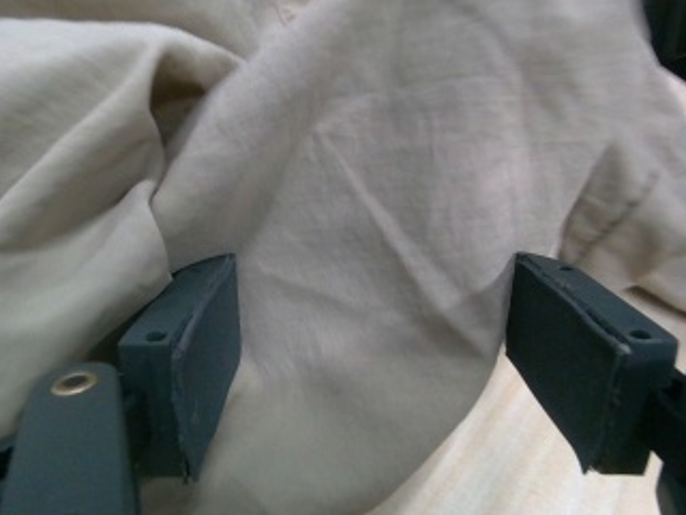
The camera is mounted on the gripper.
what is distance of the spot at [481, 174] to the camera
[centimetres] Roughly is fine.
10 cm
Is the spot at [567, 89] set back farther from the camera than the spot at [170, 387]? Return a boolean.
true
Range to the spot at [251, 440]? [centimetres] Roughly is fine.
9 cm
I want to know how far the spot at [288, 39] is from the camera. [centimetres] Roughly is fine.
9 cm
Looking at this photo, what's the depth of the spot at [35, 239]? [centimetres] Roughly is fine.
8 cm
Does the spot at [163, 337] lie beyond 3.6 cm of the camera? Return a boolean.
true
Based on this photo, what's the distance between the spot at [481, 174] and the spot at [163, 337]? [centimetres] Roughly is fine.
7 cm
